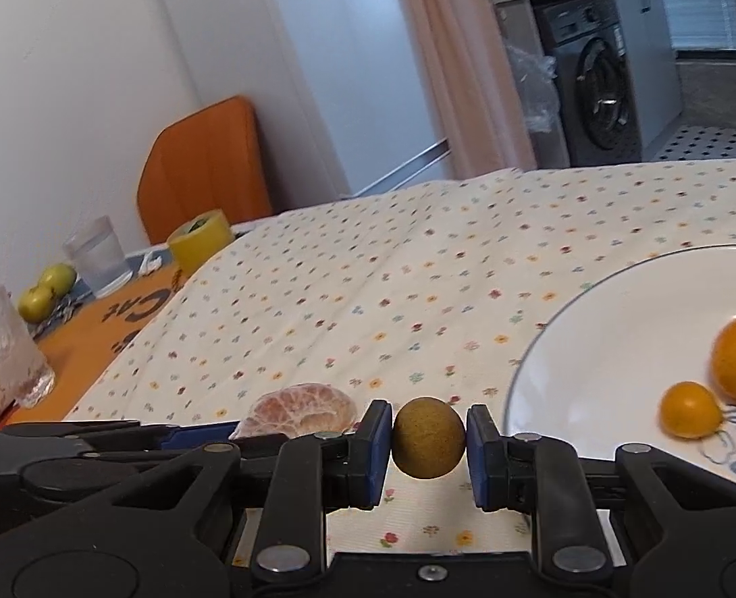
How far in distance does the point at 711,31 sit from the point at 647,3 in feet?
1.592

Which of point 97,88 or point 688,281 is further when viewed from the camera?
point 97,88

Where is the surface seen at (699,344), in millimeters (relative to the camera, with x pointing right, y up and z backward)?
(161, -23, -208)

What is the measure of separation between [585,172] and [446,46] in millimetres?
832

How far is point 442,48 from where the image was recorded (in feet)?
3.632

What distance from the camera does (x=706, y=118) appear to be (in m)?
2.079

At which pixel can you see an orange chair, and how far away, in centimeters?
[202,165], 119.6 centimeters

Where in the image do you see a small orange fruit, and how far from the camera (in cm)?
(692, 408), 17.1 cm

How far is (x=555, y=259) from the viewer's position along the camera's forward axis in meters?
0.337

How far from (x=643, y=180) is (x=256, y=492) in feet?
1.388

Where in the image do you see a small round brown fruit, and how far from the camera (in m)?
(429,445), 0.119 m

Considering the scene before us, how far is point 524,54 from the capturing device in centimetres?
128.5

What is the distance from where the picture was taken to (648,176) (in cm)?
39.1

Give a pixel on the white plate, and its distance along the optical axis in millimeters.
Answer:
(587, 320), 227 millimeters

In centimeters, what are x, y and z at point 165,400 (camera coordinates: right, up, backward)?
(-16.1, -7.9, -37.1)

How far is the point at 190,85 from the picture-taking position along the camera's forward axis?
129.8 centimetres

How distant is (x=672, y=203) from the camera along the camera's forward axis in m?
0.341

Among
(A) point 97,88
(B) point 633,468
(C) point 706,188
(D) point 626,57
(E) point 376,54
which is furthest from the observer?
(D) point 626,57

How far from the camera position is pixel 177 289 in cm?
57.4

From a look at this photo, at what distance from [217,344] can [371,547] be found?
254 mm

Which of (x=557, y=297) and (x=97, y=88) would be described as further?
(x=97, y=88)
